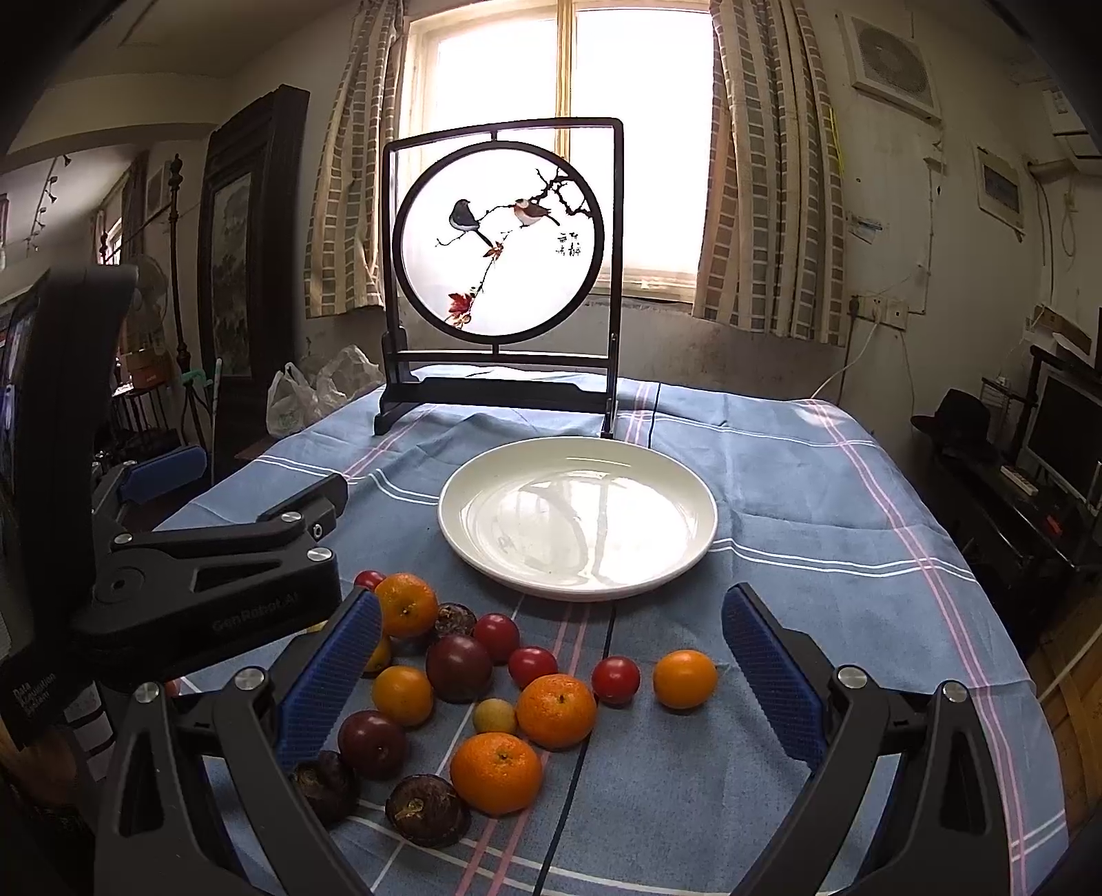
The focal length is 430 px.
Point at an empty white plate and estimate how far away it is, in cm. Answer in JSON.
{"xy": [676, 514], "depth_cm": 40.0}
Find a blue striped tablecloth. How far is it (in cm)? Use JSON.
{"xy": [827, 524], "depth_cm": 38.9}
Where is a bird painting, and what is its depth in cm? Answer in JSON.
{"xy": [500, 276], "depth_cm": 54.1}
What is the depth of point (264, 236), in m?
1.128
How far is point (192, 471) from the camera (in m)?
0.163
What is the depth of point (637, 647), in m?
0.269
